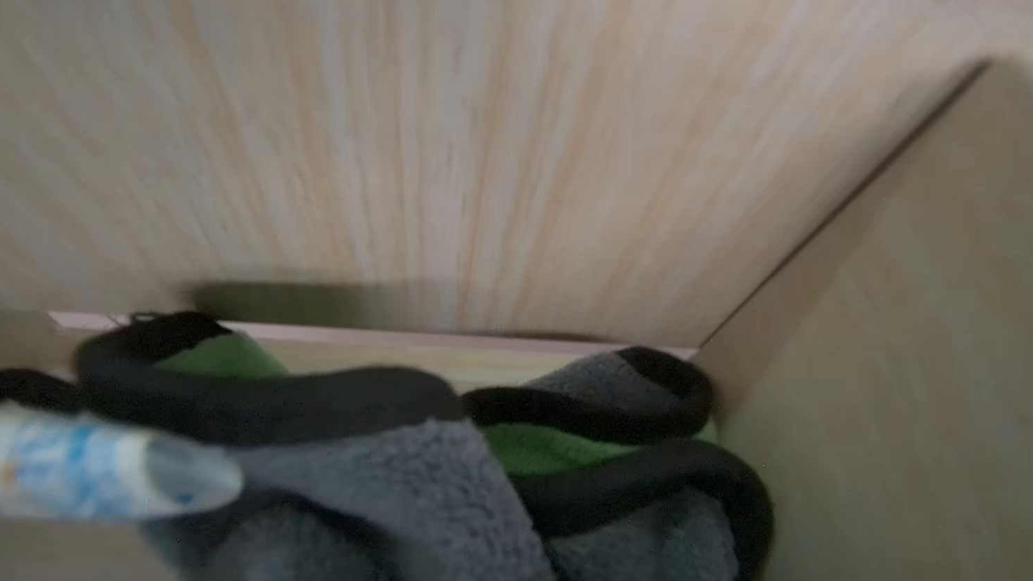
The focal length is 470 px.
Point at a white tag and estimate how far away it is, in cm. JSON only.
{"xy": [83, 464], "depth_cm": 6.1}
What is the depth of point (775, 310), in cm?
9.3
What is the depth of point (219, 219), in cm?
7.9
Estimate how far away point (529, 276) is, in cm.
9.5
